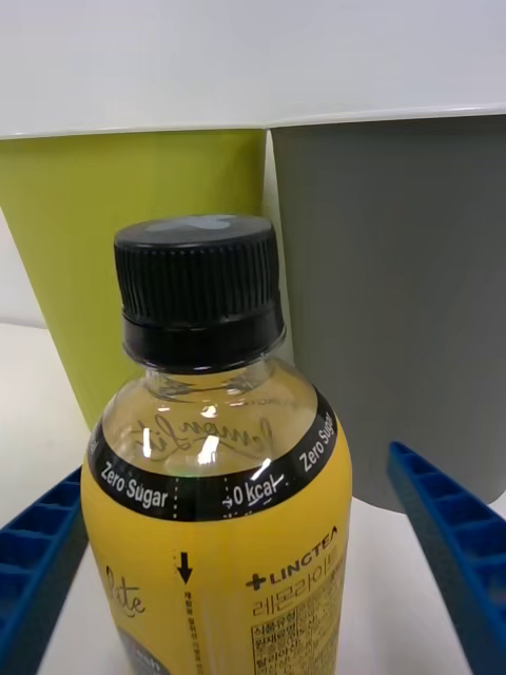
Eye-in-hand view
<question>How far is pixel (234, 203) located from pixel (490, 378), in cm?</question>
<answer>approx. 18.3 cm</answer>
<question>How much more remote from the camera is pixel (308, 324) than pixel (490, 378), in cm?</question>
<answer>approx. 3.4 cm</answer>
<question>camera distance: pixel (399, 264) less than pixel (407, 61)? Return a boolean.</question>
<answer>true</answer>
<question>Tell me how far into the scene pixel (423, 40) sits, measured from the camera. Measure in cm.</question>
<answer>approx. 29.8 cm</answer>
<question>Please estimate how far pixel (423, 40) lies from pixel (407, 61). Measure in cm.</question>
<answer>approx. 1.5 cm</answer>
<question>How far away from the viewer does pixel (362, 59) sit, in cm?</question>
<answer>approx. 31.4 cm</answer>
